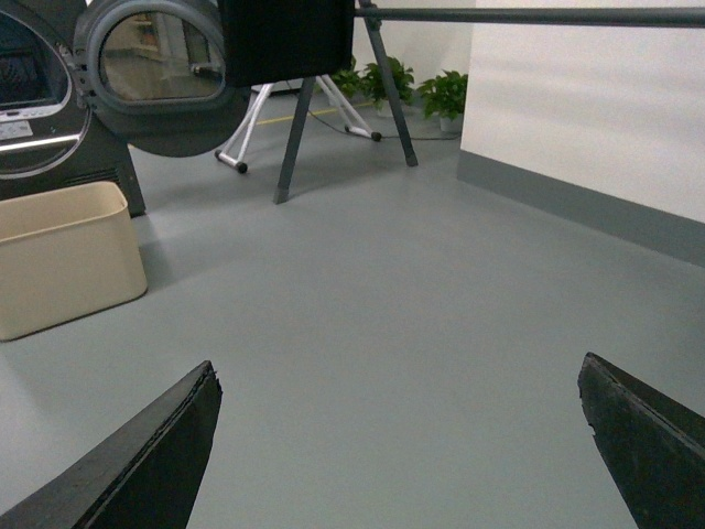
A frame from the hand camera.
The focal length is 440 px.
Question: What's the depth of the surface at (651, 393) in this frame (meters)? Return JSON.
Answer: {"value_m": 0.081}

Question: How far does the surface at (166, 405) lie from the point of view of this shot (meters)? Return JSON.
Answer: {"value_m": 0.083}

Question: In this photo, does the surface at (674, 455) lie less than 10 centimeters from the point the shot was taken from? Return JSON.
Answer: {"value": true}

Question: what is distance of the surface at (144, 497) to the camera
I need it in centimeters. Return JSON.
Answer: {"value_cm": 7.1}

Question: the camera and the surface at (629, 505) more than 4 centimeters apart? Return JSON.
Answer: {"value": true}

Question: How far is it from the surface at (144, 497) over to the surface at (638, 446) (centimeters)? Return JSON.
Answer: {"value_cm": 8.8}

